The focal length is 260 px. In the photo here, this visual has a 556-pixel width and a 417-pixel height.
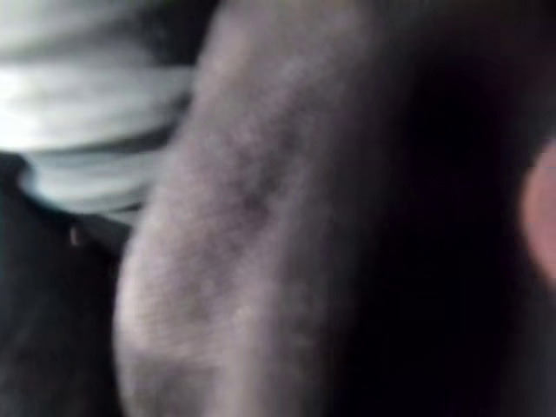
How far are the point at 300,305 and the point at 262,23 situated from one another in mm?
87

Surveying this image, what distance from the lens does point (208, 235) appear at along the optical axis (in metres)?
0.06

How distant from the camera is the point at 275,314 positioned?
0.07 meters

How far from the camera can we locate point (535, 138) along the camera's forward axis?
62 mm

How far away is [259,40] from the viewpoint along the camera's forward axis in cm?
6.7

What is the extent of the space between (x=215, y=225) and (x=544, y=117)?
3.18 inches

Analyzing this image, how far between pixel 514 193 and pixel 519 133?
0.051ft

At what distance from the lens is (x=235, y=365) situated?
5.7 centimetres

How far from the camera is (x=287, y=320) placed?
0.221 feet

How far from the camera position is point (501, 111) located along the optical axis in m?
0.06

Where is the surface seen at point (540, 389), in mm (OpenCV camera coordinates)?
(51, 33, 48)

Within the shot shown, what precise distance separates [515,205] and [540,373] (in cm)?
3.5

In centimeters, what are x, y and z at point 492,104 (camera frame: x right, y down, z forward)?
(5.2, -2.7, 6.1)

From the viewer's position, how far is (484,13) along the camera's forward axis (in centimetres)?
5.5

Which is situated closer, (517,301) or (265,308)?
(517,301)

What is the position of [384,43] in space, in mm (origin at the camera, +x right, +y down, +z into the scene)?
(25, -38, 57)

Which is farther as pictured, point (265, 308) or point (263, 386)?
point (265, 308)

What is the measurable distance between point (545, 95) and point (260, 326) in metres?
0.09

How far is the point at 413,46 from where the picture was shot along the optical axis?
0.06 m
